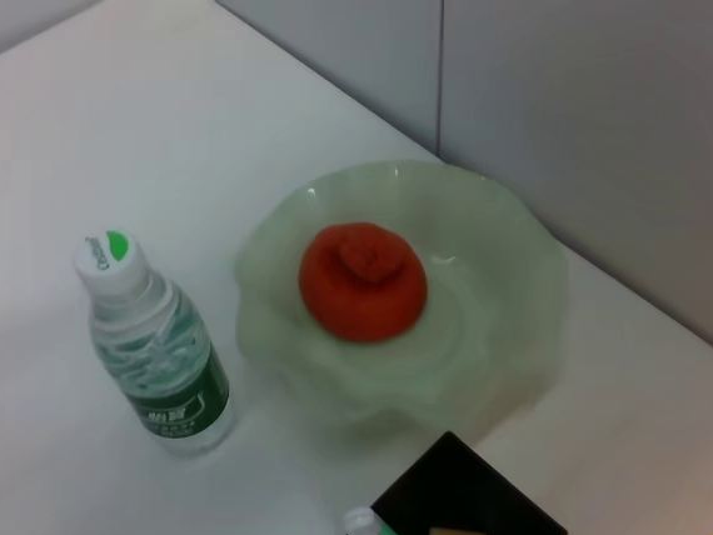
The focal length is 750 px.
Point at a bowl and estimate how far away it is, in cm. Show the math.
Location: (498, 313)
Edges: (235, 278), (564, 314)
Size in pixels = sqrt((564 - 235)**2 + (314 - 278)**2) = 331 px
Actual size ~ 21.9 cm
Depth = focal length * actual size / size in pixels = 750 * 21.9 / 331 = 49.6 cm
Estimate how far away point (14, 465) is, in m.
0.507
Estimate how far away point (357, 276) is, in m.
0.512
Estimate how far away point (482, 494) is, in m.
0.393
